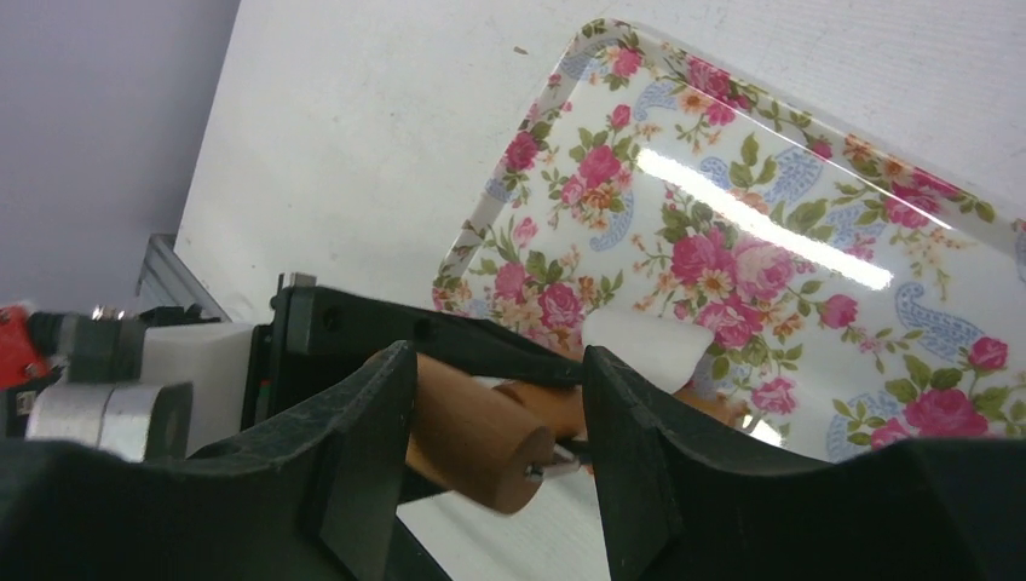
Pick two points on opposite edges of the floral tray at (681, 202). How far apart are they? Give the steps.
Real span ~ 13.5 cm
Opposite edges: (717, 389), (823, 123)
Apparent span = sqrt((823 - 717)**2 + (389 - 123)**2) = 286 px
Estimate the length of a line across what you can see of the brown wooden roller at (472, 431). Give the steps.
Real span ~ 2.8 cm
Opposite edges: (445, 486), (493, 391)
Apparent span = sqrt((493 - 445)**2 + (486 - 391)**2) = 106 px
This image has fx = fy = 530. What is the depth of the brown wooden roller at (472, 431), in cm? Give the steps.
Depth = focal length * real span / apparent span = 530 * 2.8 / 106 = 14.0 cm
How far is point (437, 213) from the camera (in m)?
0.385
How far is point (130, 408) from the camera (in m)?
0.117
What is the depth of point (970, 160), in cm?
21.7
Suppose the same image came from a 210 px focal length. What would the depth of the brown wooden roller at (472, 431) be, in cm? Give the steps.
Depth = focal length * real span / apparent span = 210 * 2.8 / 106 = 5.5 cm
